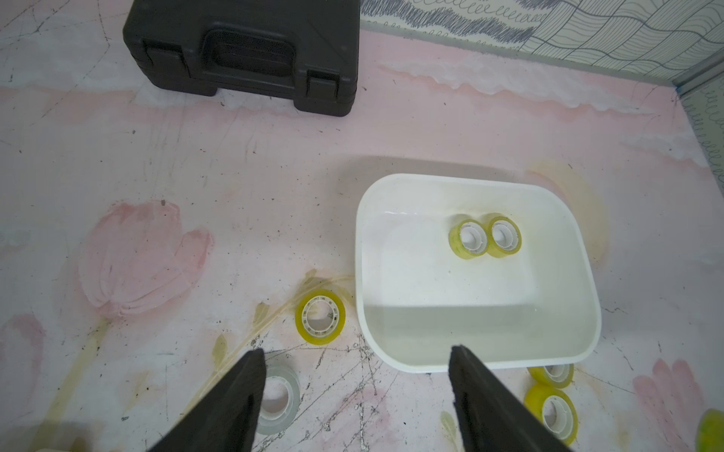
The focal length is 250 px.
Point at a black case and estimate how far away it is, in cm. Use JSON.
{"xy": [270, 48], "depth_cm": 27.9}
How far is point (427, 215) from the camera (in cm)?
31.3
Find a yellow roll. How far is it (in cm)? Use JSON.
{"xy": [562, 422], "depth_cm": 26.1}
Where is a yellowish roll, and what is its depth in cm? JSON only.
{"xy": [554, 375], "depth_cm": 27.3}
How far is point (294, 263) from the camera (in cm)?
27.0
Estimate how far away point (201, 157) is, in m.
0.28
